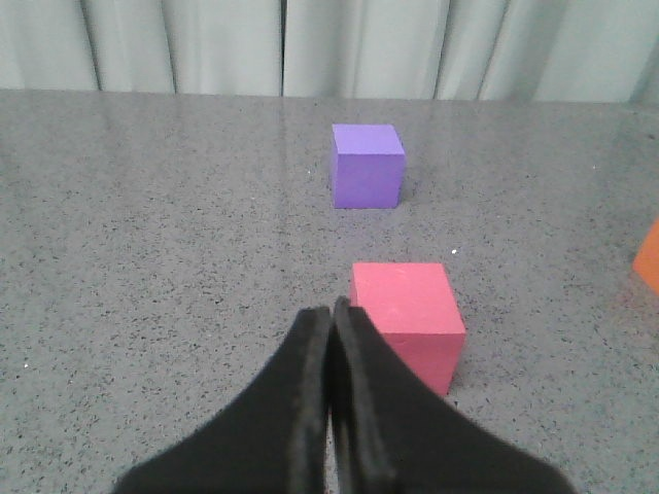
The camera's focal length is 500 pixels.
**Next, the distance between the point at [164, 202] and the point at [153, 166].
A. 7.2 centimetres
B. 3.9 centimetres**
A

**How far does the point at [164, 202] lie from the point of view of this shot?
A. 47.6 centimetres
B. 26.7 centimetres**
A

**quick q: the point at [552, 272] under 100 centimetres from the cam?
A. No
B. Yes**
B

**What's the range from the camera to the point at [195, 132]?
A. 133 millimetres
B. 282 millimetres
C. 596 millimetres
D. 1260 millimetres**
C

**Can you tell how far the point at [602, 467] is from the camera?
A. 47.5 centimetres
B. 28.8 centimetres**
B

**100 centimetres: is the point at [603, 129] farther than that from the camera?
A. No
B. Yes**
A

